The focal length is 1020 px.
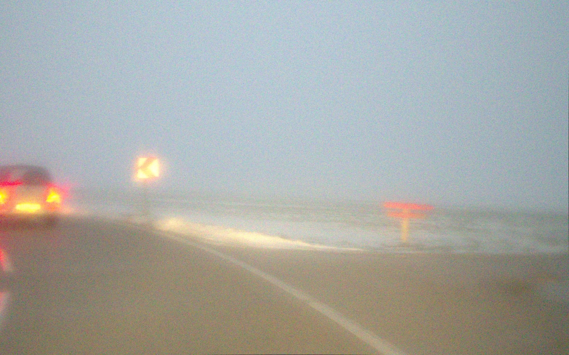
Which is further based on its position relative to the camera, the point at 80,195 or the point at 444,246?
the point at 444,246

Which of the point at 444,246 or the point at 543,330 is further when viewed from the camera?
the point at 444,246

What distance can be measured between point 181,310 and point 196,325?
1.12 metres

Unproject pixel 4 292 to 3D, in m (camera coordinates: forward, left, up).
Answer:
(12.18, 3.34, -1.42)

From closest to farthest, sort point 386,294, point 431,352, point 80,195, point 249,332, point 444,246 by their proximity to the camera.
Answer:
point 431,352 < point 249,332 < point 386,294 < point 80,195 < point 444,246

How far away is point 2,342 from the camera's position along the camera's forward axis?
358 inches

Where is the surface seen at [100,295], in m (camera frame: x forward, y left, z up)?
(12.08, 2.17, -1.44)

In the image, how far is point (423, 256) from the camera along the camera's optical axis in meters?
19.9

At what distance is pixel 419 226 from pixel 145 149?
23.4ft

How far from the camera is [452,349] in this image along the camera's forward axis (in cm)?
854

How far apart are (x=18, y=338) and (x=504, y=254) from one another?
1267 cm

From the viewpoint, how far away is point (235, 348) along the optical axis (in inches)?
341

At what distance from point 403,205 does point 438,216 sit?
80cm

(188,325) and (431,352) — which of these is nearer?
(431,352)

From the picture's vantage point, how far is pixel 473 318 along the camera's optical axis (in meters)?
10.2

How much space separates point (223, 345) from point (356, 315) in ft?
6.63

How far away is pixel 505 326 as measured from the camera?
962 centimetres

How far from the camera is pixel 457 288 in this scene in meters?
12.7

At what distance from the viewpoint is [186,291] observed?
12.3 meters

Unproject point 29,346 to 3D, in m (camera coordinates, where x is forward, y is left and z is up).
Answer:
(8.92, 2.22, -1.51)

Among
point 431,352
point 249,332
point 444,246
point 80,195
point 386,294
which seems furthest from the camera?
point 444,246

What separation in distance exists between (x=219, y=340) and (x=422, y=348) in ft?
5.85

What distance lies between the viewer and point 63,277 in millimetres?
13697
